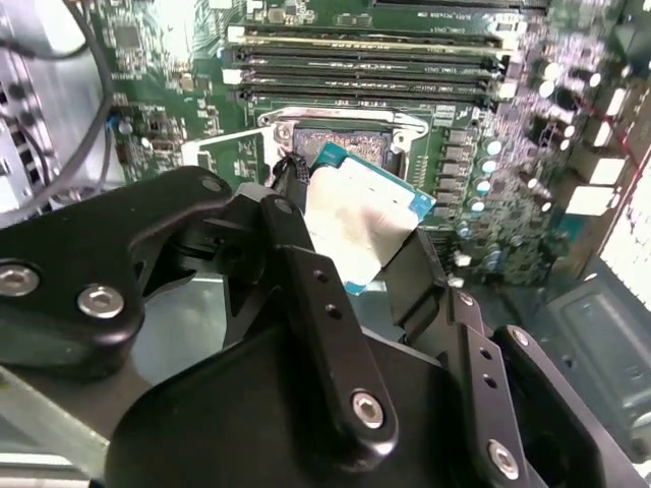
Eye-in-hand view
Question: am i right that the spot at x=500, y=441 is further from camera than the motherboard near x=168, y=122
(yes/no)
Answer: No

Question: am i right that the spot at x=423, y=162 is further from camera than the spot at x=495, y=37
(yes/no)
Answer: Yes

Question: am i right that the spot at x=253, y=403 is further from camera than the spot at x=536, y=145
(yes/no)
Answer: No

